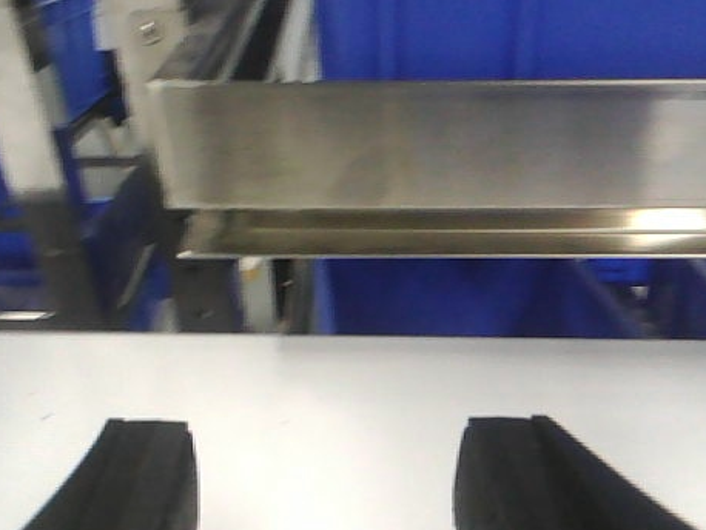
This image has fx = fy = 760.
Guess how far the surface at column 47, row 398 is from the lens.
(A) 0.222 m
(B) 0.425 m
B
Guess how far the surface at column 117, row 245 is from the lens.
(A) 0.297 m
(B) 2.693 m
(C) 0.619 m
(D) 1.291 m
C
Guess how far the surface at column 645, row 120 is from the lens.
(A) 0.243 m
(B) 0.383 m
B
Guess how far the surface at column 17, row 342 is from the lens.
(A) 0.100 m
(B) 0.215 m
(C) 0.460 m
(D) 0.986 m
C
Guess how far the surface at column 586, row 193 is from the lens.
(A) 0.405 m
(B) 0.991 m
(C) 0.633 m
A
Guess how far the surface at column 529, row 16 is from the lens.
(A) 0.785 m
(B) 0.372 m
B
